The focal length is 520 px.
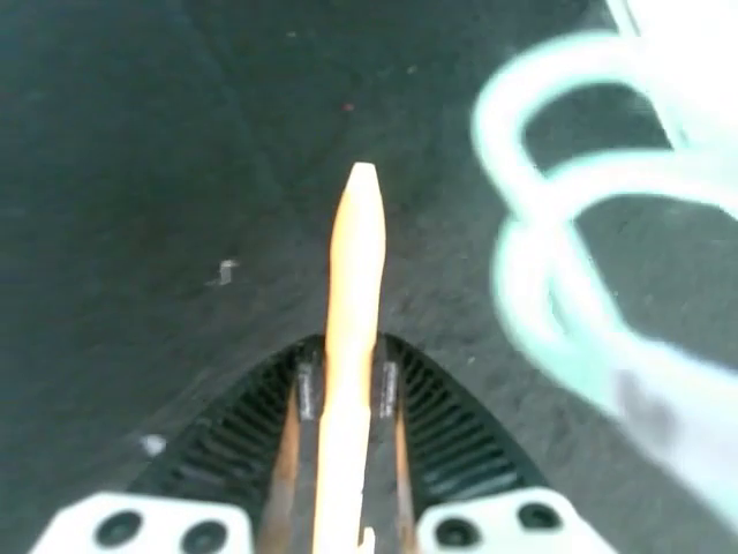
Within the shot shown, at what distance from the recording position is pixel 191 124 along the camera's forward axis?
0.483 ft

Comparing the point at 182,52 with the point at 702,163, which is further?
the point at 702,163

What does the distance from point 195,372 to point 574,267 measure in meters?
0.130

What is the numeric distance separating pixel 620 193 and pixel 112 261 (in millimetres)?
163

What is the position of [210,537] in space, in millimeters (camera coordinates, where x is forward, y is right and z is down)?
(73, -24, 37)

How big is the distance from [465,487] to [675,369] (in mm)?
144

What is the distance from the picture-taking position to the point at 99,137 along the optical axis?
144 millimetres

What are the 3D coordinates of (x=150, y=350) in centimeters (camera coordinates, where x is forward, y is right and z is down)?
(15.9, -7.0, 2.2)

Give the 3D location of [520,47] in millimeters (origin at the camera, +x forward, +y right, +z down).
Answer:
(164, 44, -72)

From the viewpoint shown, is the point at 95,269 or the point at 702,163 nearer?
the point at 95,269

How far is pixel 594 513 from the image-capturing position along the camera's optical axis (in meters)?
0.198

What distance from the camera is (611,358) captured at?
0.188 m

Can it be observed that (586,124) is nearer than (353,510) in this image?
No

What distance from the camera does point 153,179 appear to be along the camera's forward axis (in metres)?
0.149

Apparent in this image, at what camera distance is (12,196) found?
0.143 meters

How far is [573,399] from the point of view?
187mm

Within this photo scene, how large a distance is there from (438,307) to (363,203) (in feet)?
0.170

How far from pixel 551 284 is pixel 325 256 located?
78 mm

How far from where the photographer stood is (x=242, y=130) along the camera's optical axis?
0.151 m

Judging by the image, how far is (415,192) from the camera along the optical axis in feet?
0.540

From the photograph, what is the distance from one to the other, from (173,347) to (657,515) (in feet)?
0.628
